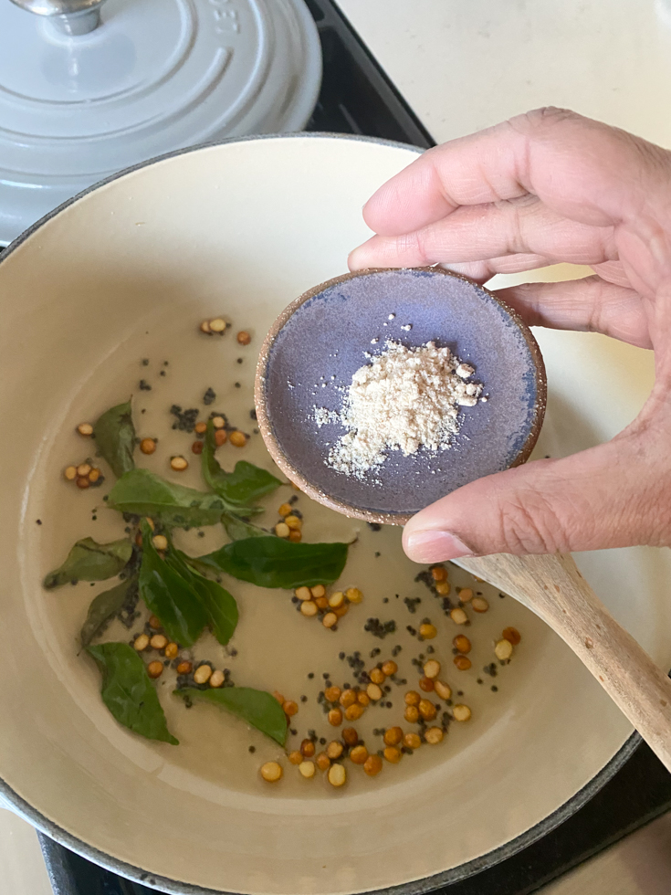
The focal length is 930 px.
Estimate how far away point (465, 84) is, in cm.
31.5
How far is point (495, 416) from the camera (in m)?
0.254
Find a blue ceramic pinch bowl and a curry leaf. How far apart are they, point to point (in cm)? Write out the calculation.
Blue ceramic pinch bowl: at (343, 347), depth ~ 27.0 cm
Curry leaf: at (277, 563), depth ~ 28.2 cm
Gap in the image plane ~ 6.7 cm
Depth gap = 28.2 - 27.0 = 1.2 cm
Distance = sqrt(gap in the image plane**2 + depth gap**2) = sqrt(6.7**2 + 1.2**2) = 6.8 cm
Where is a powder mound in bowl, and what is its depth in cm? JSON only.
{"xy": [400, 406], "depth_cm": 24.7}
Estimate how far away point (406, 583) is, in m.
0.289
